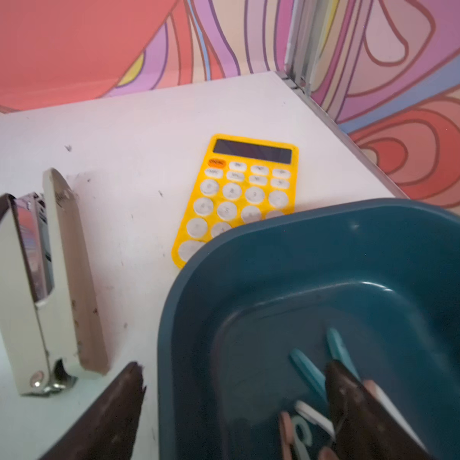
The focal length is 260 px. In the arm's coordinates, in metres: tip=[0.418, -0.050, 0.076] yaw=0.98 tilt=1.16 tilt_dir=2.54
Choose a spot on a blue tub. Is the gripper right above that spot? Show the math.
Blue tub: at (394, 246)
Spot straight below the gripper: (229, 404)
Offset right in the picture ≈ 0.098 m
Offset up in the picture ≈ 0.072 m
Picture right, in the arm's axes = (cos(yaw), sin(yaw)) = (cos(0.98), sin(0.98)) = (0.557, 0.830)
Picture up, in the arm's axes = (-sin(yaw), cos(yaw)) = (-0.830, 0.557)
Move = offset right × picture right + offset up × picture up = 0.098 × (0.557, 0.830) + 0.072 × (-0.830, 0.557) = (-0.005, 0.121) m
Target = tip + move = (0.418, -0.050) + (-0.005, 0.121) = (0.413, 0.071) m
Distance to move = √((-0.005)² + 0.121²) = 0.121 m
Lined up (within 0.02 m)? 0.121 ≥ 0.02, so no
